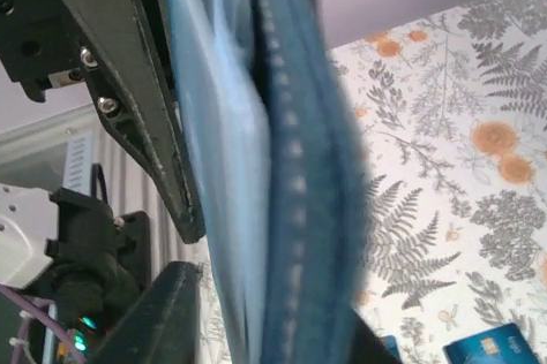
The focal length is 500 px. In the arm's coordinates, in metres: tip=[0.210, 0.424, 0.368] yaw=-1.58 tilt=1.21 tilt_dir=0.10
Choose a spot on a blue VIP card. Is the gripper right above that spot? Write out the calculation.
Blue VIP card: at (492, 358)
Where the gripper would land: below the image
Error right in the image ≈ 0.087 m
Error up in the image ≈ 0.081 m
Image right, in the arm's axes = (cos(yaw), sin(yaw)) = (cos(-1.58), sin(-1.58)) = (-0.009, -1.000)
Image up, in the arm's axes = (-sin(yaw), cos(yaw)) = (1.000, -0.009)
Move = error right × image right + error up × image up = 0.087 × (-0.009, -1.000) + 0.081 × (1.000, -0.009) = (0.080, -0.088) m
Target = tip + move = (0.210, 0.424) + (0.080, -0.088) = (0.290, 0.336) m
Distance to move = √(0.080² + (-0.088)²) = 0.119 m
Lined up (within 0.02 m)? 0.119 ≥ 0.02, so no
